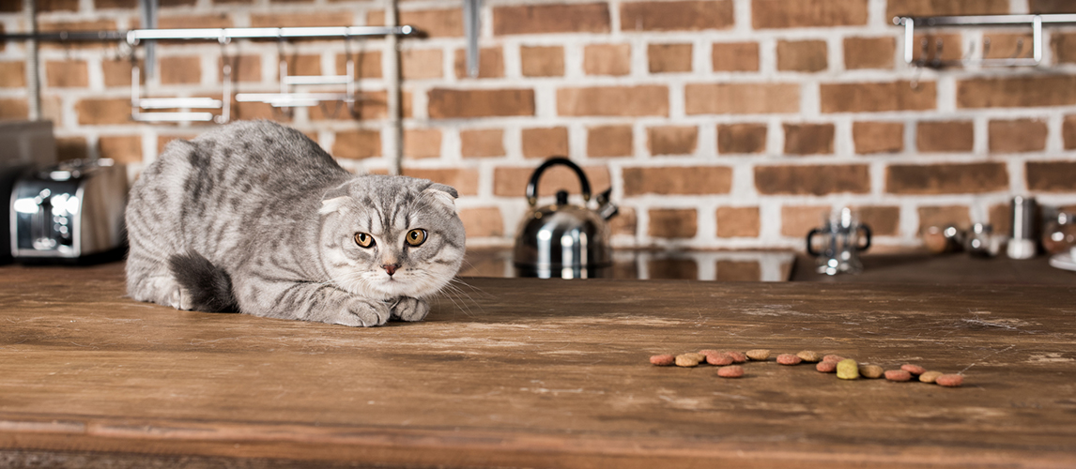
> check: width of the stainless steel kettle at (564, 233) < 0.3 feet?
no
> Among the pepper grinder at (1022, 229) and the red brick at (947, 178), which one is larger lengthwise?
the red brick
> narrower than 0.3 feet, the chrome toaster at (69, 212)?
no
